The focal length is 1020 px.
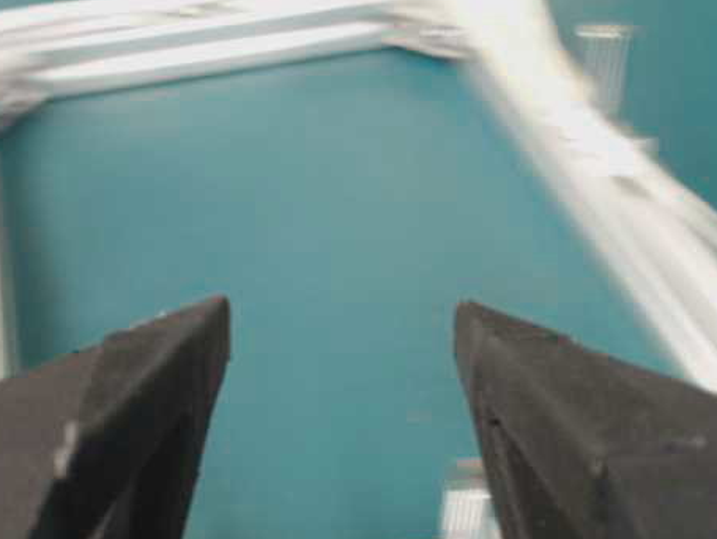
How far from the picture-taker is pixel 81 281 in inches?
15.82

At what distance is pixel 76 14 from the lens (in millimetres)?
488

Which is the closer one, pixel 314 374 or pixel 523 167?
pixel 314 374

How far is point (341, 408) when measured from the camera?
1.195ft

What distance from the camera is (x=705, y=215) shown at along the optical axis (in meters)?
0.44

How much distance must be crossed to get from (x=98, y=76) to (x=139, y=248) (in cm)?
11.5

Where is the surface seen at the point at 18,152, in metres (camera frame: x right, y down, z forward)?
(-0.152, -0.052, 0.457)

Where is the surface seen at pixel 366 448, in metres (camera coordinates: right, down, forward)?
(0.003, 0.062, 0.354)

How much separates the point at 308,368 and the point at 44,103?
0.20 m

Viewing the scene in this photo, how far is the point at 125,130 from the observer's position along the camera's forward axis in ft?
1.53

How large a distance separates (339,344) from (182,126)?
0.15 m

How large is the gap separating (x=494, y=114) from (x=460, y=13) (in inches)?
2.44

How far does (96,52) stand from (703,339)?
30.5 centimetres

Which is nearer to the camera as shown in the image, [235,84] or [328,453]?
[328,453]

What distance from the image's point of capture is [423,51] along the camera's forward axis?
0.52 meters

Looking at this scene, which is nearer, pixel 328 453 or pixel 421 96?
pixel 328 453

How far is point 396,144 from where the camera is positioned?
0.47 metres

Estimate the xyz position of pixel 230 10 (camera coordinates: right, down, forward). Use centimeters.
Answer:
(-6.2, -12.6, 50.2)

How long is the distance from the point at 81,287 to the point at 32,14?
15.8 centimetres

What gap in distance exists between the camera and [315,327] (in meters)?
0.39

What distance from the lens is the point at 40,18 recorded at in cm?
48.4
